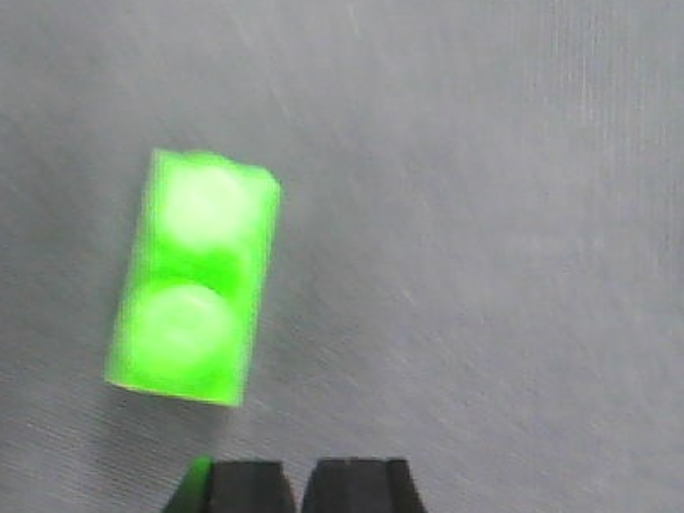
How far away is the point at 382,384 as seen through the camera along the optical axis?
10.29 inches

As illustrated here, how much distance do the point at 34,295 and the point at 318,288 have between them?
8.7 cm

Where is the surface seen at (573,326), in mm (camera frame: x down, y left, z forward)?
(22, -72, 269)

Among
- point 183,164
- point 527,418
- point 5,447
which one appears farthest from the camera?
point 527,418

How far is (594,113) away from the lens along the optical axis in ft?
0.914

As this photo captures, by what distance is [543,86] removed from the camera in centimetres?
27.8

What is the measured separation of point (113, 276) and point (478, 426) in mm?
122

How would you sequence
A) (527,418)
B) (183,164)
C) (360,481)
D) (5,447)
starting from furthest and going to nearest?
(527,418) > (5,447) > (183,164) > (360,481)

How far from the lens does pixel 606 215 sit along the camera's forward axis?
27.4 cm

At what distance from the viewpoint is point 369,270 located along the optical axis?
26.6 cm

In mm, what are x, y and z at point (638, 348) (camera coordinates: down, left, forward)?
(29, -92, 270)

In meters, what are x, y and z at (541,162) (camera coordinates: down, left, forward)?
(-0.030, -0.063, 0.275)

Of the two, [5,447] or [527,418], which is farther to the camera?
[527,418]

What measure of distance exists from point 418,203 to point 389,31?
2.24 inches

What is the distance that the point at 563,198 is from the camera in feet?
0.899

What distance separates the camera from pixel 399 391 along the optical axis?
0.262 m

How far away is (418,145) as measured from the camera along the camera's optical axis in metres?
0.272

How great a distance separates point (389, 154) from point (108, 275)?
3.80 inches

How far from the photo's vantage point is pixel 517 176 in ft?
0.897

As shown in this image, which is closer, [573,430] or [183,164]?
[183,164]

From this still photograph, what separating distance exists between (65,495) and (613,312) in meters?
0.177

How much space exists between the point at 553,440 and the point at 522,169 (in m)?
0.085

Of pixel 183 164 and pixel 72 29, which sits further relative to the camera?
pixel 72 29
